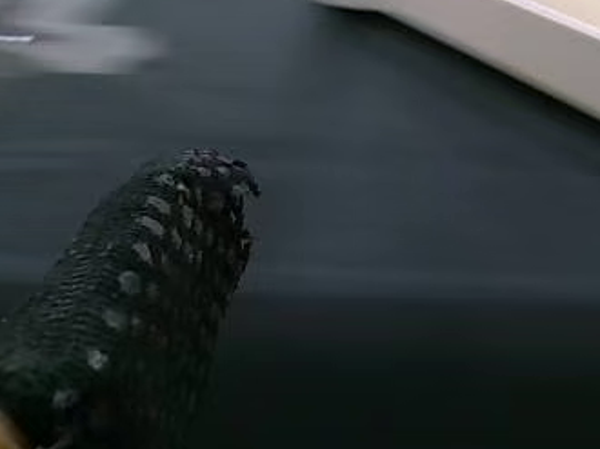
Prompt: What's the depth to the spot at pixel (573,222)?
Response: 22.0 cm

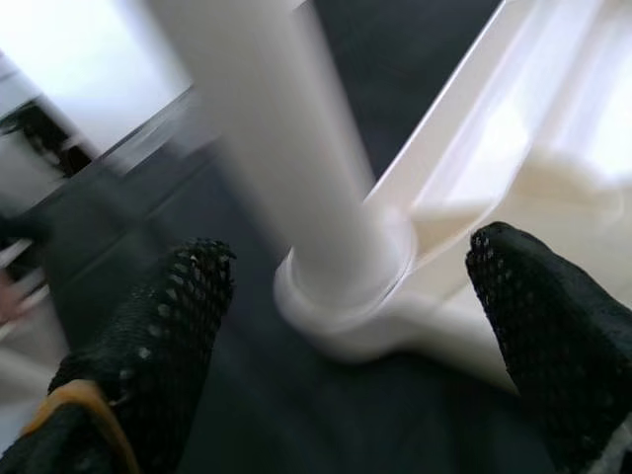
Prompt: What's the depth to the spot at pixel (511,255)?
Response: 8.3 cm

